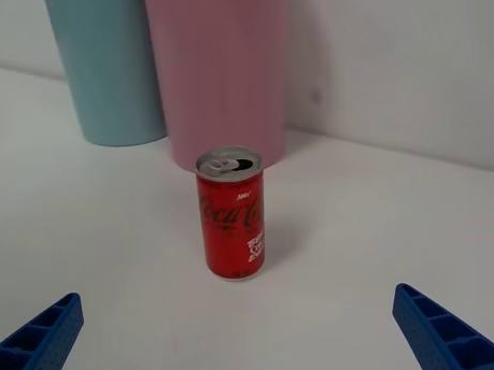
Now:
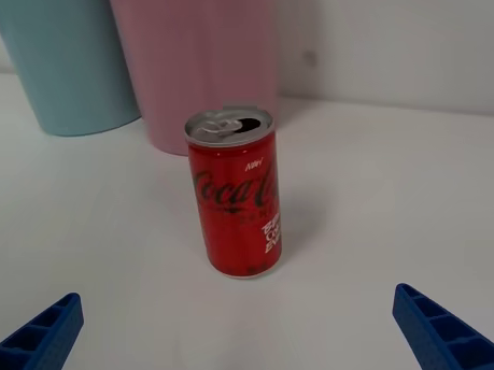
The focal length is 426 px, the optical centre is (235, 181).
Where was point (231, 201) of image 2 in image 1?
[225, 221]
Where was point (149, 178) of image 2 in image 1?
[168, 190]
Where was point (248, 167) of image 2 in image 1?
[238, 197]
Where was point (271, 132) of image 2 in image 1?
[259, 172]
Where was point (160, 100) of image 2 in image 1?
[184, 127]
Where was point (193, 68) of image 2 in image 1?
[212, 105]
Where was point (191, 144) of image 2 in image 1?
[198, 176]
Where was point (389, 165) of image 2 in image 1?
[367, 200]
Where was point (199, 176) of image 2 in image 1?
[203, 200]
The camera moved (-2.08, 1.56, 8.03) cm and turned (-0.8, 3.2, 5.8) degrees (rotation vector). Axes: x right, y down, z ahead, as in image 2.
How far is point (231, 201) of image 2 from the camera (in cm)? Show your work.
In image 1: (225, 221)
Lens distortion: small
With the camera's turn undone = (225, 221) rotated by (0.8, -3.2, -5.8) degrees = (205, 217)
Disparity in x = 205 - 231 = -26 px
Pixels from centre = 205 - 235 = -30 px
Depth = (focal length × move right - pixels from centre × move ahead) / disparity = (426 × (-2.08) - (-30) × 8.03) / (-26) = (-886.08 - (-240.9)) / (-26) = -645.18 / (-26) = 24.8 cm
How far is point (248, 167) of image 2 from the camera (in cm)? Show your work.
In image 1: (238, 197)
Lens distortion: small
With the camera's turn undone = (238, 197) rotated by (0.8, -3.2, -5.8) degrees = (216, 192)
Disparity in x = 216 - 248 = -32 px
Pixels from centre = 216 - 235 = -19 px
Depth = (focal length × move right - pixels from centre × move ahead) / disparity = (426 × (-2.08) - (-19) × 8.03) / (-32) = (-886.08 - (-152.57)) / (-32) = -733.51 / (-32) = 22.9 cm
